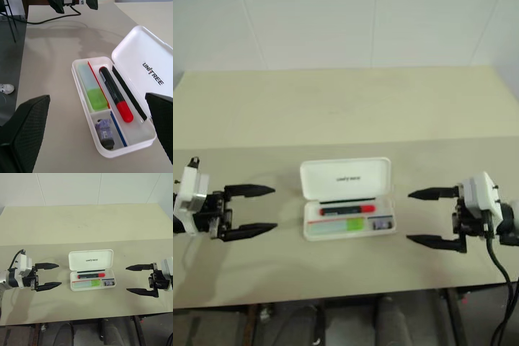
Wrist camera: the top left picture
<question>Which is nearer to us in this shot, the small dark grey-purple block located at x=104, y=132 or pixel x=146, y=69?</question>
<answer>small dark grey-purple block located at x=104, y=132</answer>
<question>Assess if pixel x=80, y=28 is at a larger distance from the camera than pixel x=30, y=151. Answer yes or no.</question>
<answer>yes</answer>
<question>Give the depth of pixel x=161, y=61 relative to the camera. (in m) Digits only.</question>
<answer>0.237</answer>
<question>Of pixel x=111, y=71 and pixel x=147, y=96, is the latter farther from the camera? Answer yes or no.</question>
<answer>no</answer>
